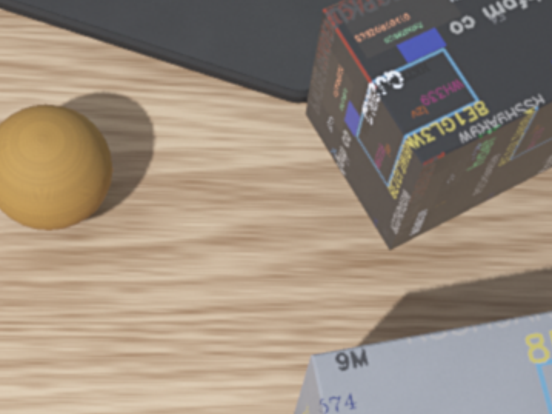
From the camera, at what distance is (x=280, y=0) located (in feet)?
1.574

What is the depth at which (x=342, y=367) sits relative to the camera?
358mm

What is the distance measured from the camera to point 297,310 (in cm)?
44.0

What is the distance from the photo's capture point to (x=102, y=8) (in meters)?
0.473

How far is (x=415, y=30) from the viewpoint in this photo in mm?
401

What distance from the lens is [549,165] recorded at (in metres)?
0.462

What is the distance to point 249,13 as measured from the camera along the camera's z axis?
0.477m

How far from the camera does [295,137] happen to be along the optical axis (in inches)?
18.36
